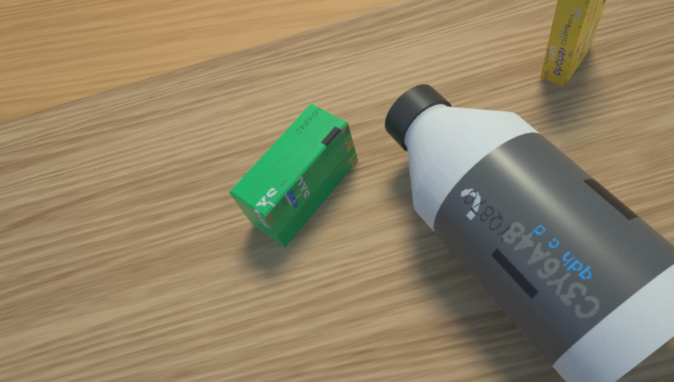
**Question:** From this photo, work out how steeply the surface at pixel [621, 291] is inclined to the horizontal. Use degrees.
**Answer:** 14°

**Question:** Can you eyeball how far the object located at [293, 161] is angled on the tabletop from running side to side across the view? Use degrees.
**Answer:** 51°

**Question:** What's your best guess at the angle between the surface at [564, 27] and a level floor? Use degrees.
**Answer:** 90°

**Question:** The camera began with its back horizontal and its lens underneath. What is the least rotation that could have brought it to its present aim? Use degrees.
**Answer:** 32°

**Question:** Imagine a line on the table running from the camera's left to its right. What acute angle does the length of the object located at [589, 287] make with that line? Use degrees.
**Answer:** 57°

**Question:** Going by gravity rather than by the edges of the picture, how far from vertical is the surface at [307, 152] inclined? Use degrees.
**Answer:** 90°

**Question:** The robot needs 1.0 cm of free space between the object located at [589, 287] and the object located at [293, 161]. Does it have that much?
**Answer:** yes

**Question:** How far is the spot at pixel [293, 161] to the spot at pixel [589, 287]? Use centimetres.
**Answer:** 13.3 cm

